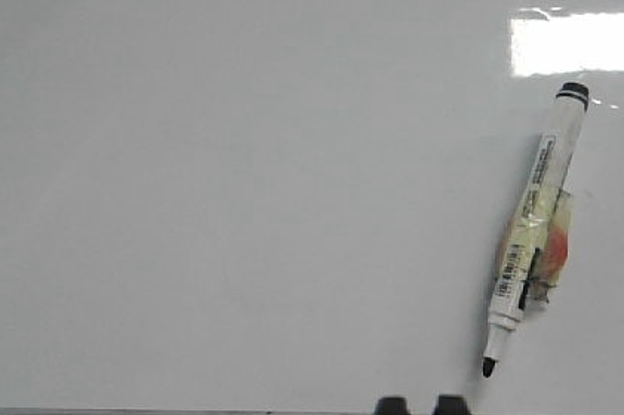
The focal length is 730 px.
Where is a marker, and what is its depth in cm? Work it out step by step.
Pixel: (532, 252)
Edges: (487, 377), (588, 101)
Size in pixels = sqrt((588 - 487)^2 + (377 - 101)^2) = 294 px
Real size: about 13.1 cm
Distance from the camera = focal length * real size / size in pixels = 730 * 13.1 / 294 = 32.5 cm
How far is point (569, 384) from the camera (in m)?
0.317
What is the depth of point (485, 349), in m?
0.322
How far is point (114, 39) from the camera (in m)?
0.370
